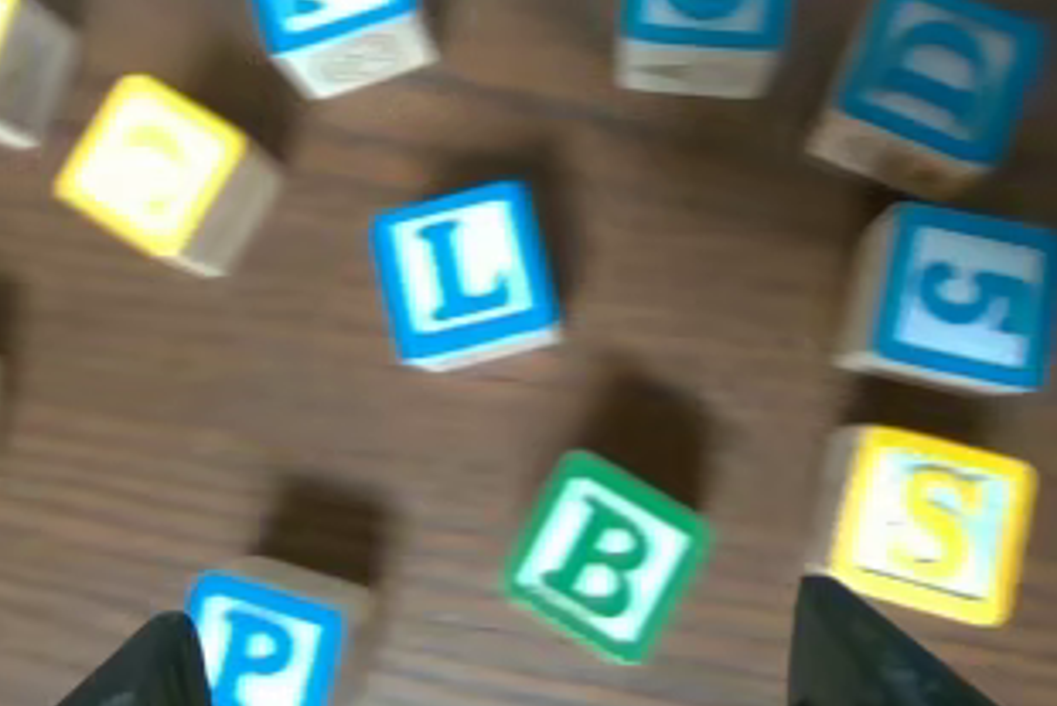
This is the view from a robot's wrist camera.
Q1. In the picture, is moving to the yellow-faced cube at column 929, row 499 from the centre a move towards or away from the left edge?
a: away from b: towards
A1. a

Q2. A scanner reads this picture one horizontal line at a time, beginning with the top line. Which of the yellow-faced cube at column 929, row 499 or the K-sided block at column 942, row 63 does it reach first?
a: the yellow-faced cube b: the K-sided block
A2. b

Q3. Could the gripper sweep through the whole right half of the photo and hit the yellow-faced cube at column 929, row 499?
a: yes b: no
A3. a

